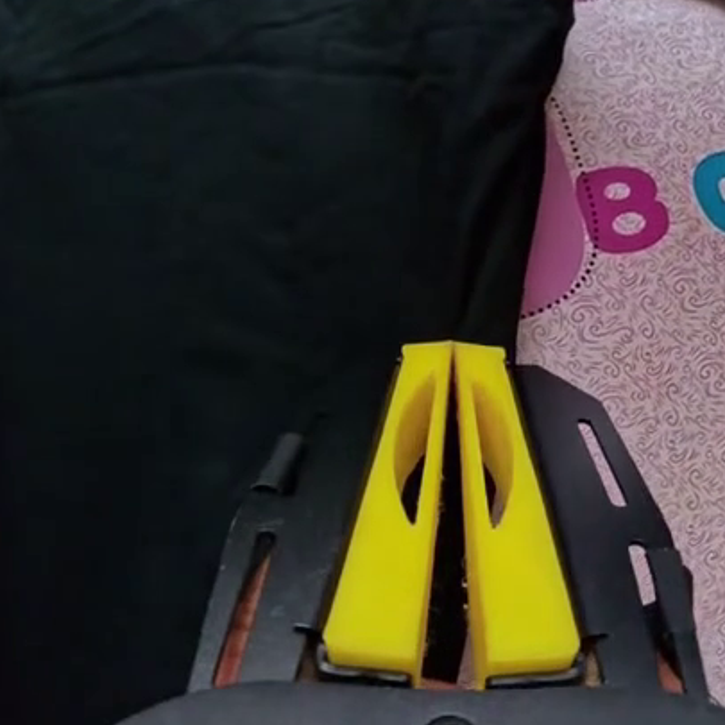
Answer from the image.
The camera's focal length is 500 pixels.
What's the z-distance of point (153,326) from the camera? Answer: About 7.8 inches.
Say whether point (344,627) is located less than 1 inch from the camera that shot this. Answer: Nope.
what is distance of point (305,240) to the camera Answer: About 7.8 inches.
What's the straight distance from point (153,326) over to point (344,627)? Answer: About 6.5 inches.
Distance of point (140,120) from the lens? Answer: About 8.1 inches.
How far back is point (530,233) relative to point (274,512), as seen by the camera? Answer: About 4.8 inches.
